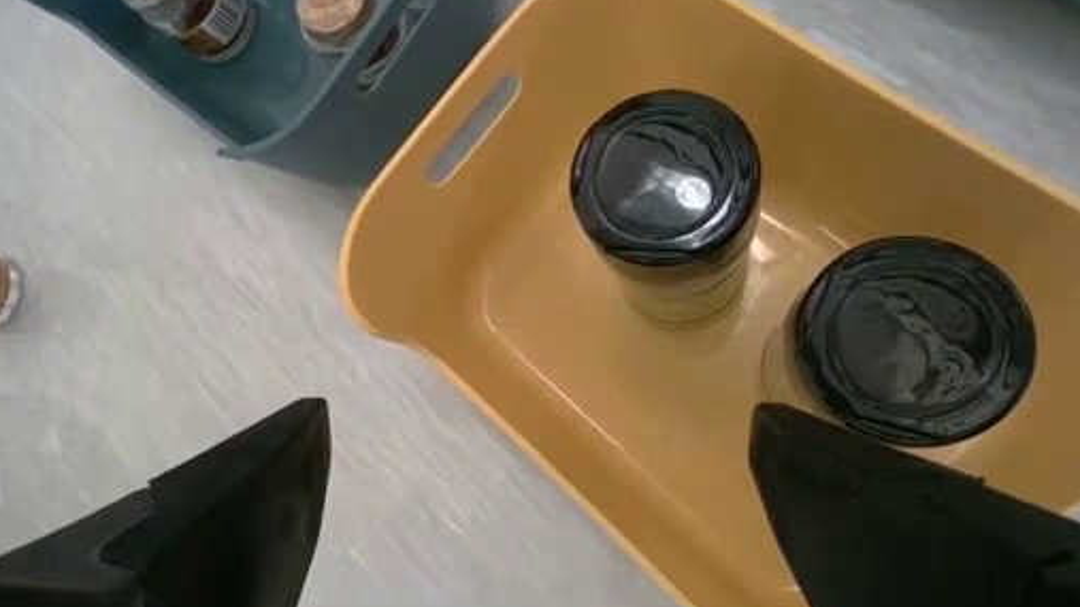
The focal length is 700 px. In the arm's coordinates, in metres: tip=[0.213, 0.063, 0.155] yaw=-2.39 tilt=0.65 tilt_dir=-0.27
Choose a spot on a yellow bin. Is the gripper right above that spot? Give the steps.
Yellow bin: at (493, 329)
Going straight down, the gripper lands at: (658, 433)
Gap right in the image: about -0.061 m
Gap up in the image: about 0.040 m
Image right, in the arm's axes = (cos(yaw), sin(yaw)) = (cos(-2.39), sin(-2.39)) = (-0.731, -0.683)
Image up, in the arm's axes = (-sin(yaw), cos(yaw)) = (0.683, -0.731)
Move = gap right * image right + gap up * image up = -0.061 * (-0.731, -0.683) + 0.040 * (0.683, -0.731) = (0.072, 0.012) m
Goal = tip + move = (0.213, 0.063) + (0.072, 0.012) = (0.285, 0.075) m
Length of the move = sqrt(0.072^2 + 0.012^2) = 0.073 m
Lined up (within 0.02 m)? 0.073 >= 0.02, so no
